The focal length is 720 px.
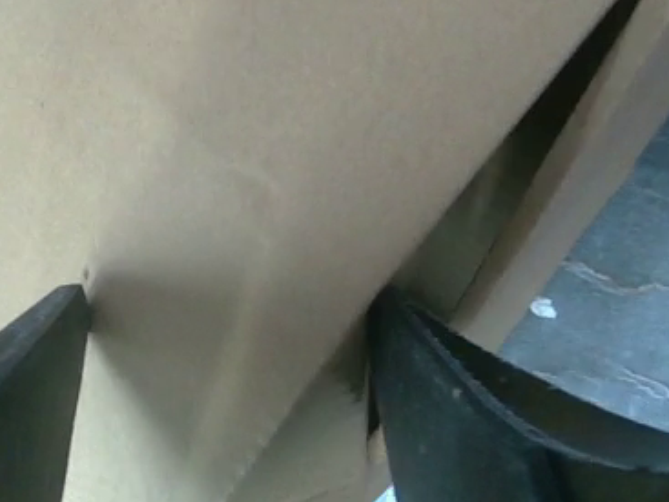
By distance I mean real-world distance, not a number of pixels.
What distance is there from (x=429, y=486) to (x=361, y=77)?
5.9cm

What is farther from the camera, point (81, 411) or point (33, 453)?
point (81, 411)

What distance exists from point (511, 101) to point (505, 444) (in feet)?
0.15

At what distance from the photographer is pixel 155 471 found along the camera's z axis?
0.480ft

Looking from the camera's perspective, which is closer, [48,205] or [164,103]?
[164,103]

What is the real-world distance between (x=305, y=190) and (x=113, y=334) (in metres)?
0.06

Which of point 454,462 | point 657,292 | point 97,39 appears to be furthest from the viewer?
point 657,292

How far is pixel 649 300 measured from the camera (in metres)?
0.20

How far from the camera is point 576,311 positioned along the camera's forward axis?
0.696 feet

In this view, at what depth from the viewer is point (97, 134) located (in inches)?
5.76

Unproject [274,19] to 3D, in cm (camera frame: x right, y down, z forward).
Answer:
(-1.0, -3.9, 11.6)

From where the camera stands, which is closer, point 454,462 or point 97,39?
point 454,462

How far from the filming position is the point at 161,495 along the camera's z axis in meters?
0.15

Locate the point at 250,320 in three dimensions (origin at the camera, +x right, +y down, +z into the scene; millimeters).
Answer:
(-15, 12, 127)

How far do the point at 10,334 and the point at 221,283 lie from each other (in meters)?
0.04

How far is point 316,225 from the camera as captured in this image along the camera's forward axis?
11.6cm

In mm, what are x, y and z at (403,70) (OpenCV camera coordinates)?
(10, -26, 104)

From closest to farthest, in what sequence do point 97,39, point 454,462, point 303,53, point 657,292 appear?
point 454,462
point 303,53
point 97,39
point 657,292

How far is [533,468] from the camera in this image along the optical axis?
0.225 feet

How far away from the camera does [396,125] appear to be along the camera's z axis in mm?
106

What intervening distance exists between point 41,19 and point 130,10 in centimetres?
3.3

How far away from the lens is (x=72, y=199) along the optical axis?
0.15 m

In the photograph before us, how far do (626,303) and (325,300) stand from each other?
11.7cm
